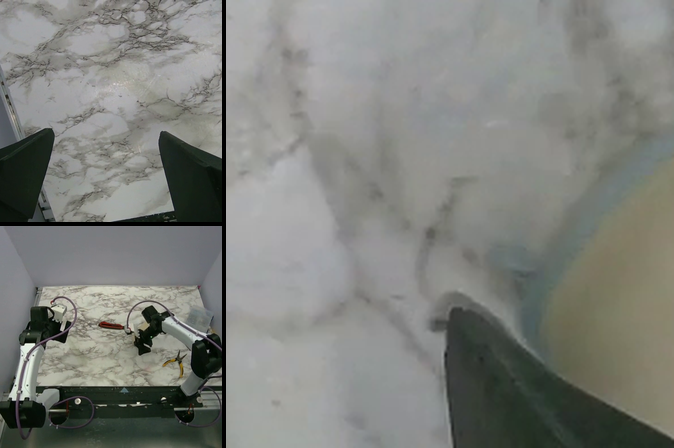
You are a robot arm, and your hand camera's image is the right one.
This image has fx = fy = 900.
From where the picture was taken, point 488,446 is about 11.5 centimetres away.
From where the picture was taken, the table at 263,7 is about 20.3 centimetres away.
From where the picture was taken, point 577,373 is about 21.6 centimetres away.
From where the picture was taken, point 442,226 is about 21.5 centimetres away.
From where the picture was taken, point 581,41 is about 20.1 centimetres away.
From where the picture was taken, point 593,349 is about 21.4 centimetres away.
